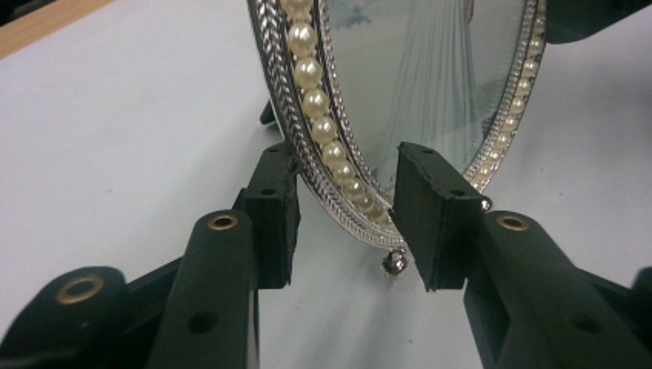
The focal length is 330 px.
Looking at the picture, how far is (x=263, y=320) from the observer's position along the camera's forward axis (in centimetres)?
13.3

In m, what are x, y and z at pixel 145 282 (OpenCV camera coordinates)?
(-0.034, 0.018, 0.062)

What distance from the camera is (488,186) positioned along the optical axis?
0.567ft

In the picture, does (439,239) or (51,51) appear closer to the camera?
(439,239)

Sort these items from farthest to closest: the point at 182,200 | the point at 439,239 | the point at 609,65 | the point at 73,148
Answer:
the point at 609,65 > the point at 73,148 > the point at 182,200 > the point at 439,239

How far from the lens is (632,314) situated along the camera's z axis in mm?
59

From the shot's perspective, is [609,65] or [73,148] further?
[609,65]

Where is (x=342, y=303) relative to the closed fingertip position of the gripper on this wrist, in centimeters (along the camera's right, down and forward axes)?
(-0.3, 4.3, 2.4)

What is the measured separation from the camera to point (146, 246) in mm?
152

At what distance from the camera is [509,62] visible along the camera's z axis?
0.13 meters

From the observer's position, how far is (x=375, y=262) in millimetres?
148

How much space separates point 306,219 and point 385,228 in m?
0.06

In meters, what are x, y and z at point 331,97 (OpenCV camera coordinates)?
(0.002, -0.021, 0.081)

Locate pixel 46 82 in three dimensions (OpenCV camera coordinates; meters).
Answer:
(-0.191, -0.070, 0.227)

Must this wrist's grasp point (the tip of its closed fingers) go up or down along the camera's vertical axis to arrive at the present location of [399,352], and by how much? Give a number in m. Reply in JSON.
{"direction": "down", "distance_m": 0.058}

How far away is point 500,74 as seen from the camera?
0.13m

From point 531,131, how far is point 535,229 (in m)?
0.16

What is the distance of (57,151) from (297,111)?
0.590ft

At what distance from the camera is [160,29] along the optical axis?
0.27 m

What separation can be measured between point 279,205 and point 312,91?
0.094 feet

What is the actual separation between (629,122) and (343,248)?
197 millimetres

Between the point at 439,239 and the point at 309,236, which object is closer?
the point at 439,239

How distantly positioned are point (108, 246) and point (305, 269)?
0.09 meters

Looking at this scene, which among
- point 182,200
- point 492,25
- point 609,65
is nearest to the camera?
point 492,25

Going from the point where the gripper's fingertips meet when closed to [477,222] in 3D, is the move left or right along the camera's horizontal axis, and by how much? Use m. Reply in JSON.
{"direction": "right", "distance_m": 0.022}

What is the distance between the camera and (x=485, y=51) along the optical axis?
12.3cm

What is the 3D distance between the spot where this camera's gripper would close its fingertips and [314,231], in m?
0.05
